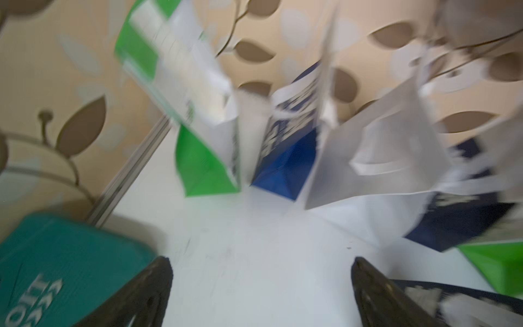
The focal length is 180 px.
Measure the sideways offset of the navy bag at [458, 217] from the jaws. Right: 0.313 meters
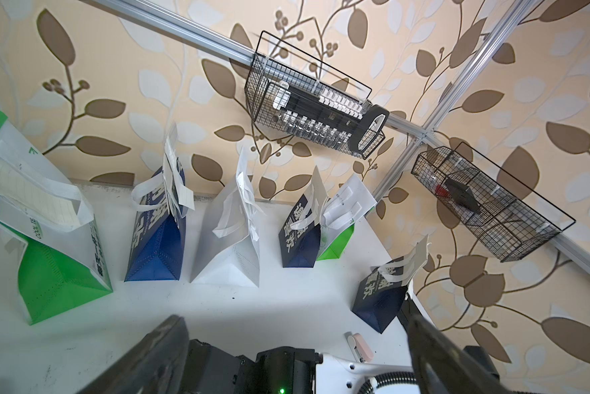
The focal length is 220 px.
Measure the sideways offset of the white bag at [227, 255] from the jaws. Left: 0.154 meters
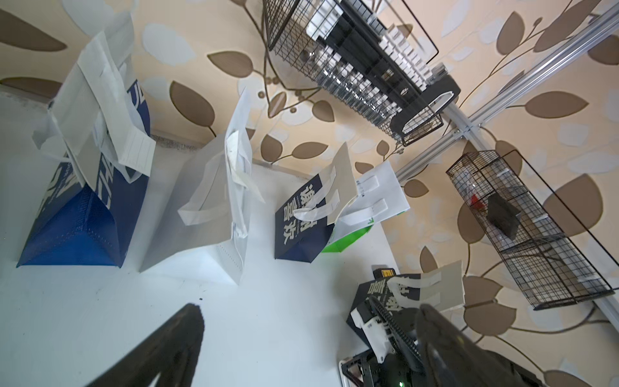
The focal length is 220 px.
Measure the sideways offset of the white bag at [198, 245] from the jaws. Left: 0.140 meters
